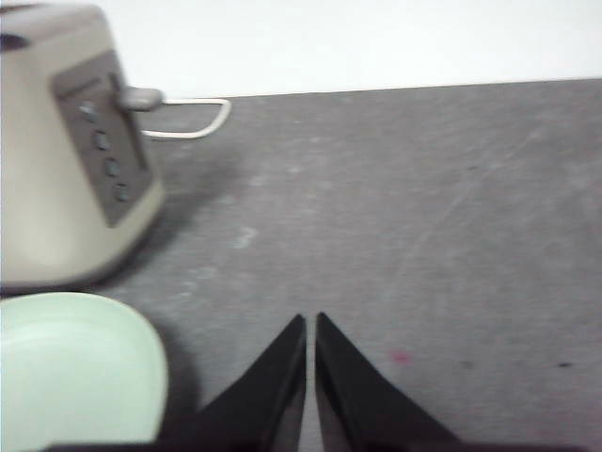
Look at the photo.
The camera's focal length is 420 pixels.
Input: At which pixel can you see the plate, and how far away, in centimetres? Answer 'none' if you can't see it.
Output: (75, 366), 26 cm
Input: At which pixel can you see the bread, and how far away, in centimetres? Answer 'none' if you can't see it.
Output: none
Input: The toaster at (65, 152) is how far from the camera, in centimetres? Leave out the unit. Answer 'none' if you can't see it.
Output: 27
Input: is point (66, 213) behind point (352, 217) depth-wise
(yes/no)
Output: No.
